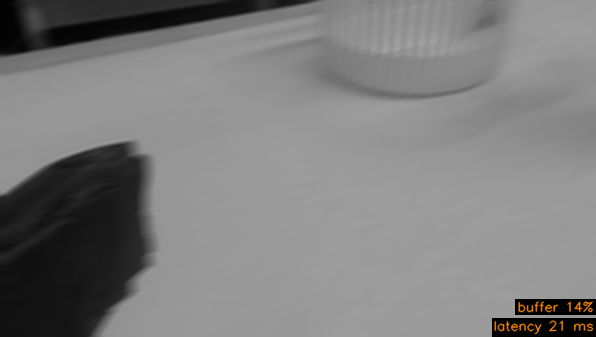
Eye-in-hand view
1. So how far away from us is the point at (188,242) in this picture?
approx. 9.6 inches
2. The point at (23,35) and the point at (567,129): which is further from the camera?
the point at (23,35)
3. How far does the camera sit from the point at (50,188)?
approx. 3.0 inches
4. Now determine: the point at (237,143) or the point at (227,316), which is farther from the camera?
the point at (237,143)
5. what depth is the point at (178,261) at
approx. 9.2 inches
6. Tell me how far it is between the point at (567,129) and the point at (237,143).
approx. 8.2 inches
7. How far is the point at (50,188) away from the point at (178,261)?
approx. 6.4 inches
